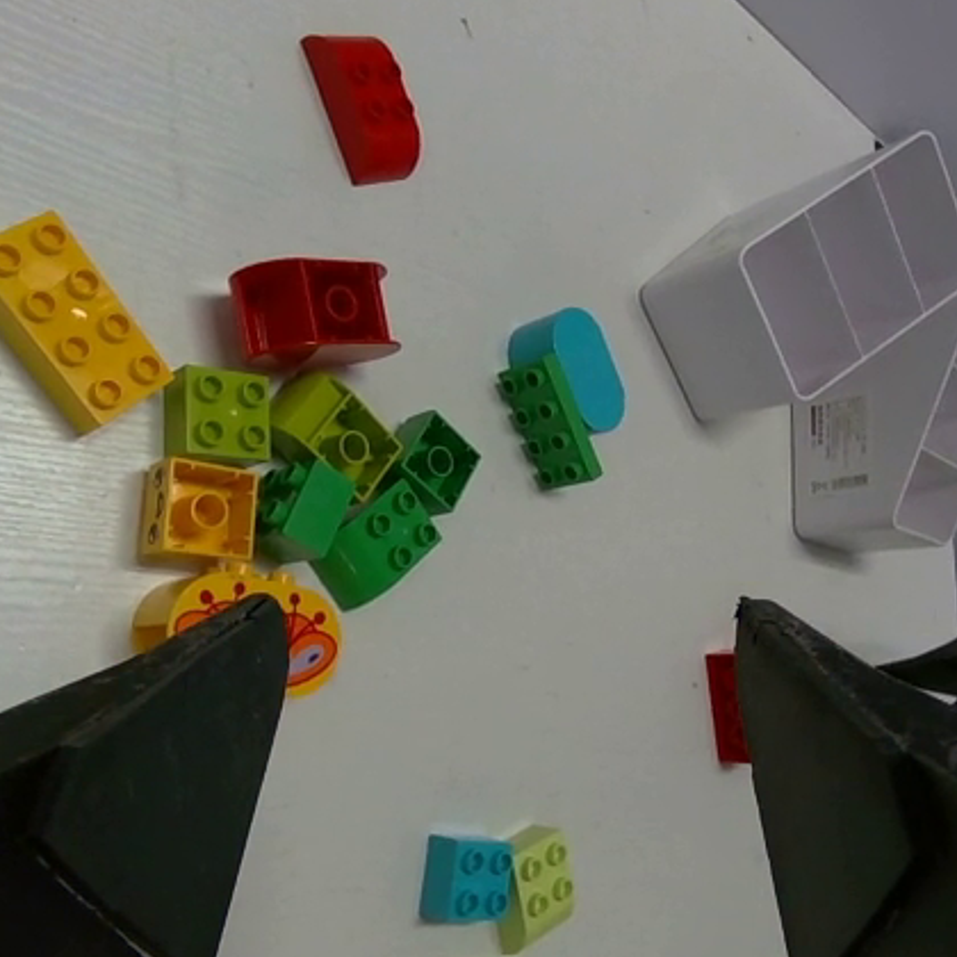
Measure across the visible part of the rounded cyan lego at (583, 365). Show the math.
Real span ≈ 6.1 cm
Edge pixels: (531, 322), (624, 399)
Span in the image = √((624 - 531)² + (399 - 322)²) = 121 px
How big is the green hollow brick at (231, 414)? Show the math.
Real span ≈ 3.5 cm
Edge pixels: (165, 414), (267, 414)
Span in the image = 267 - 165 = 102 px
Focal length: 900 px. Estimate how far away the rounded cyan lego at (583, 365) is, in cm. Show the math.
Depth = focal length · real span / span in the image = 900 · 6.1 / 121 = 45.4 cm
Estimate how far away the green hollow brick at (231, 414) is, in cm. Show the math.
Depth = focal length · real span / span in the image = 900 · 3.5 / 102 = 30.9 cm
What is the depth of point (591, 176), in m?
0.507
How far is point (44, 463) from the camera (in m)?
0.289
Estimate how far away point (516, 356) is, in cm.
43.7
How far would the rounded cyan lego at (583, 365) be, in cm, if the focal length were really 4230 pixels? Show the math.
Depth = focal length · real span / span in the image = 4230 · 6.1 / 121 = 213.2 cm
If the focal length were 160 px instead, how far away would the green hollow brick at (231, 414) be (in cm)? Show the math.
Depth = focal length · real span / span in the image = 160 · 3.5 / 102 = 5.5 cm
